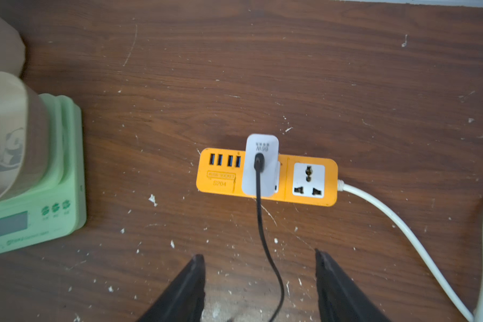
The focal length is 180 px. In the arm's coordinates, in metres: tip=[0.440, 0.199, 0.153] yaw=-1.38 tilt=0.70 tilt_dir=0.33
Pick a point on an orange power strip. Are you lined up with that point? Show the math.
Orange power strip: at (217, 179)
Where the gripper would land, going straight down: (268, 231)
Offset right in the picture ~ -0.056 m
Offset up in the picture ~ 0.057 m
Picture right, in the arm's axes = (cos(yaw), sin(yaw)) = (cos(-1.38), sin(-1.38)) = (0.190, -0.982)
Picture up, in the arm's axes = (-sin(yaw), cos(yaw)) = (0.982, 0.190)
Move = offset right * picture right + offset up * picture up = -0.056 * (0.190, -0.982) + 0.057 * (0.982, 0.190) = (0.045, 0.066) m
New position = tip + move = (0.440, 0.199) + (0.045, 0.066) = (0.485, 0.265) m
Distance to move = sqrt(0.045**2 + 0.066**2) = 0.080 m
Lined up (within 0.02 m)? 0.080 >= 0.02, so no
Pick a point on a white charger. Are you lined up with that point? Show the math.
White charger: at (269, 178)
Where the gripper would land, going straight down: (268, 231)
Offset right in the picture ~ 0.006 m
Offset up in the picture ~ 0.050 m
Picture right, in the arm's axes = (cos(yaw), sin(yaw)) = (cos(-1.38), sin(-1.38)) = (0.190, -0.982)
Picture up, in the arm's axes = (-sin(yaw), cos(yaw)) = (0.982, 0.190)
Move = offset right * picture right + offset up * picture up = 0.006 * (0.190, -0.982) + 0.050 * (0.982, 0.190) = (0.050, 0.004) m
New position = tip + move = (0.440, 0.199) + (0.050, 0.004) = (0.490, 0.203) m
Distance to move = sqrt(0.050**2 + 0.004**2) = 0.050 m
Lined up (within 0.02 m)? 0.050 >= 0.02, so no
